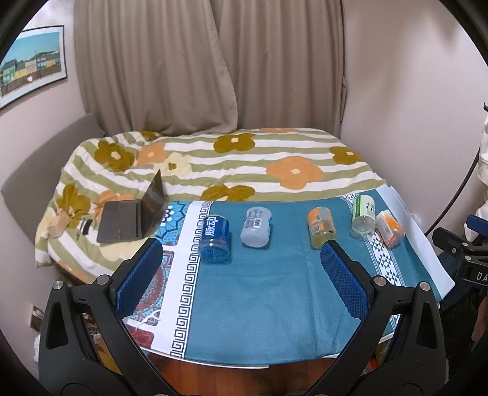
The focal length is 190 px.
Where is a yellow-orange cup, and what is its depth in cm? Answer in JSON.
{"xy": [322, 227], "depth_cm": 35.7}
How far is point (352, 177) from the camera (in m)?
0.83
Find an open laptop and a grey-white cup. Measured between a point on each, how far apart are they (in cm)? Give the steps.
Open laptop: at (131, 213), depth ≈ 76.3 cm
Grey-white cup: at (256, 227), depth ≈ 37.0 cm
Difference in the image plane ≈ 54.6 cm
Depth difference = 76.3 - 37.0 = 39.3 cm
Distance = sqrt(difference in the image plane^2 + depth difference^2) = sqrt(54.6^2 + 39.3^2) = 67.3 cm
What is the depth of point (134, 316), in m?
0.26
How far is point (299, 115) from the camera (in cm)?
143.1
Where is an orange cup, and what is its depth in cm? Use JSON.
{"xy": [389, 228], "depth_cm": 33.6}
